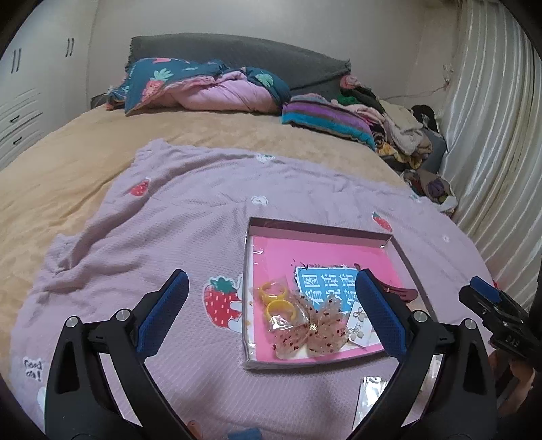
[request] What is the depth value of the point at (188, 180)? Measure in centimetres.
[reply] 42.4 centimetres
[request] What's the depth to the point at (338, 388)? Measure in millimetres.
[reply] 174 millimetres
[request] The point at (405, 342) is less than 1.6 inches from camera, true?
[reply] Nope
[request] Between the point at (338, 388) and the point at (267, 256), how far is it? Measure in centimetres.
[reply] 22.5 centimetres
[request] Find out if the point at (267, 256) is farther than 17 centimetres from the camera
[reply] Yep
